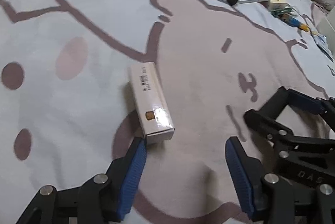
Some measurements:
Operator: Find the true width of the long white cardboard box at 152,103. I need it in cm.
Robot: I'd estimate 2.0 centimeters.
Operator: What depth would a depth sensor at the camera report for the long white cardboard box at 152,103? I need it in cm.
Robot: The camera is 12.4 centimeters from the long white cardboard box at 152,103.
